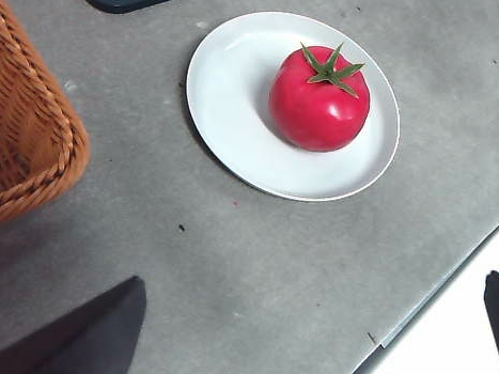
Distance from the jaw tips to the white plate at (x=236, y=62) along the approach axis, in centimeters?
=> 32.3 centimeters
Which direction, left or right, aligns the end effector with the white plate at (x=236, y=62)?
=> Left
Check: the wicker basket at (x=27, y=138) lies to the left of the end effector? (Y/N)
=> Y
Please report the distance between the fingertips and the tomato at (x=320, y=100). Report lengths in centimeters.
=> 25.9 centimeters
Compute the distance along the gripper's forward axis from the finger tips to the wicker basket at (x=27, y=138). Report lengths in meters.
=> 0.190 meters
